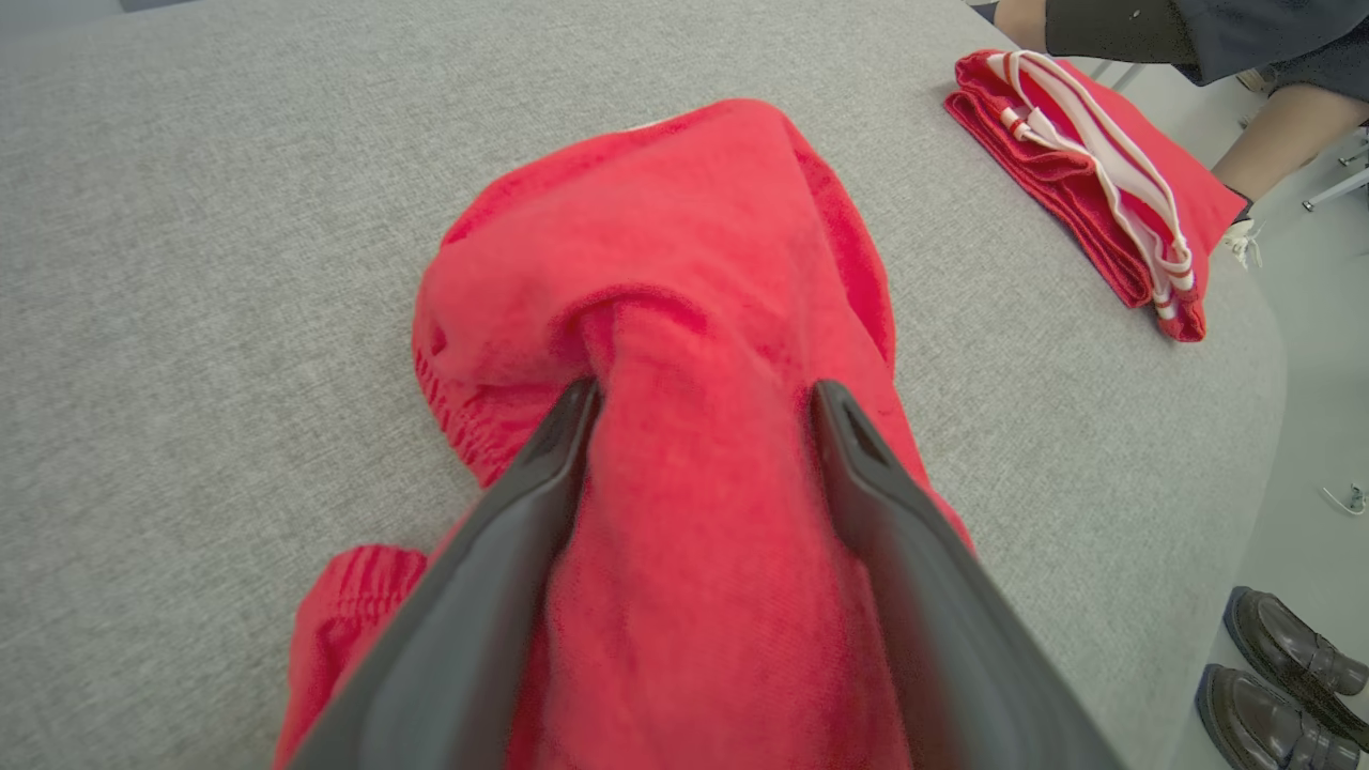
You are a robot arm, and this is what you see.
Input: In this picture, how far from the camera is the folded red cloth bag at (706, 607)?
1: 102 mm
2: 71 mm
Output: 2
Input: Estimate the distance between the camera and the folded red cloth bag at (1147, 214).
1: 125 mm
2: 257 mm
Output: 2
